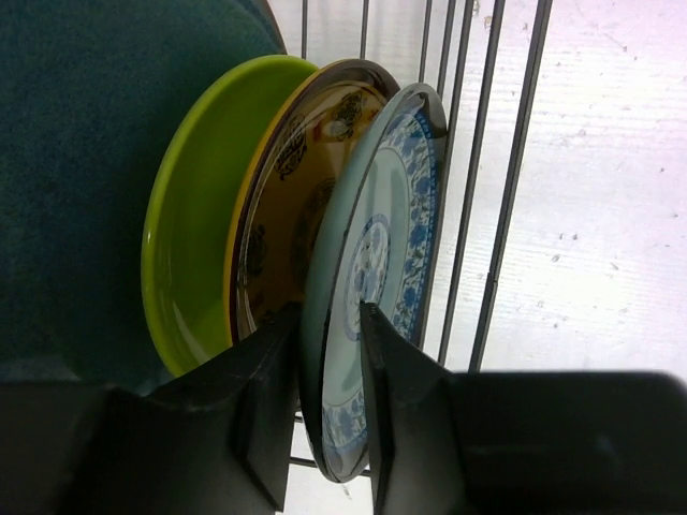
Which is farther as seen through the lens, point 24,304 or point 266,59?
point 266,59

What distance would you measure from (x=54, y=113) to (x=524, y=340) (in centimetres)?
26.4

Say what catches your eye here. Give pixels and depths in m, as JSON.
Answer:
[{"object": "bluish-teal plate", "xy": [385, 214], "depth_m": 0.181}, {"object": "yellow patterned plate", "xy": [288, 203], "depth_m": 0.160}]

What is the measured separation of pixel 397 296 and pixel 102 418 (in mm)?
181

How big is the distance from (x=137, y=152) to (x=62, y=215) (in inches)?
1.19

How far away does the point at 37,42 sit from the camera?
86 millimetres

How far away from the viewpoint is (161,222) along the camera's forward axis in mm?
126

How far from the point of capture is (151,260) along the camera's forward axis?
0.412 ft

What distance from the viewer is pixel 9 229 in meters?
0.090

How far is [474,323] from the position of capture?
269 millimetres

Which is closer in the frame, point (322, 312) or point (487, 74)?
point (322, 312)

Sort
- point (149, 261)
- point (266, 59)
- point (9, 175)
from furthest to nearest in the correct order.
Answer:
point (266, 59)
point (149, 261)
point (9, 175)

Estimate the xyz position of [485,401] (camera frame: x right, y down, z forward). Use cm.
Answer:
(1.1, 1.1, 3.3)

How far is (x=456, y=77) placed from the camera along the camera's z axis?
0.223 m

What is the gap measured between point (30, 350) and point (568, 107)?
25.1 centimetres

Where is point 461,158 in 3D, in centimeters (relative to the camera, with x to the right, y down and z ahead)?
(6.5, -5.9, 23.6)

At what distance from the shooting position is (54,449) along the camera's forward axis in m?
0.031

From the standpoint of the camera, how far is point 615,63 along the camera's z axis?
0.210m
